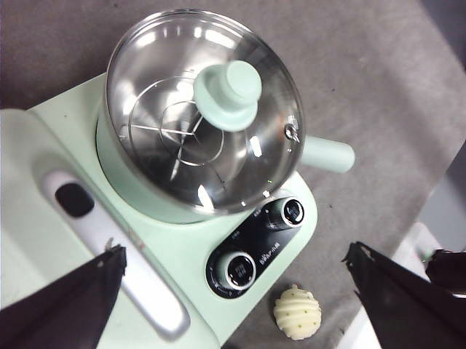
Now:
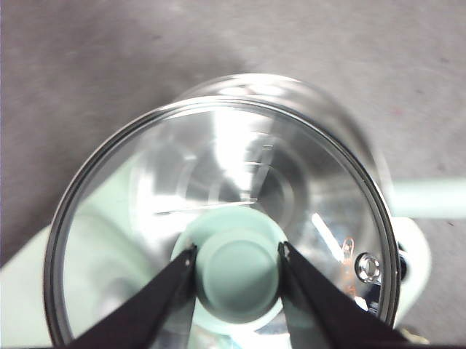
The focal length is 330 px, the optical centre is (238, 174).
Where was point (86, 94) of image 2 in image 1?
[38, 31]
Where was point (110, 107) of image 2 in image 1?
[60, 48]
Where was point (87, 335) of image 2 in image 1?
on the gripper
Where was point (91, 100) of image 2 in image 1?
[42, 37]
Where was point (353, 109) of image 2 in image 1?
hidden
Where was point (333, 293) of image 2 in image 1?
on the gripper
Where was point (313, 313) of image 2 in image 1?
on the gripper
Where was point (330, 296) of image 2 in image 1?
on the gripper
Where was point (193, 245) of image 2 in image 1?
moved
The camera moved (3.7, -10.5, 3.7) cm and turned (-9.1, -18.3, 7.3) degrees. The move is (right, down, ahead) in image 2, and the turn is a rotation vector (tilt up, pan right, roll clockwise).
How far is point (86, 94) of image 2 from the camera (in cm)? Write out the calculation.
Same point in image 1: (38, 31)
Lens distortion: small
Without the rotation = (38, 31) rotated by (9.1, 18.3, -7.3) degrees = (135, 8)
Shift in y = 8 - 94 = -86 px
Pixels from centre = 8 - 174 = -166 px
Depth = (focal length * move down - pixels from centre * move ahead) / shift = (330 * (-10.5) - (-166) * 3.7) / (-86) = (-3465 - (-614.2)) / (-86) = -2850.8 / (-86) = 33.1 cm
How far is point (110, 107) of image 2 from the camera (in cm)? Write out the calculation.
Same point in image 1: (60, 48)
Lens distortion: small
Without the rotation = (60, 48) rotated by (9.1, 18.3, -7.3) degrees = (156, 20)
Shift in y = 20 - 107 = -87 px
Pixels from centre = 20 - 174 = -154 px
Depth = (focal length * move down - pixels from centre * move ahead) / shift = (330 * (-10.5) - (-154) * 3.7) / (-87) = (-3465 - (-569.8)) / (-87) = -2895.2 / (-87) = 33.3 cm
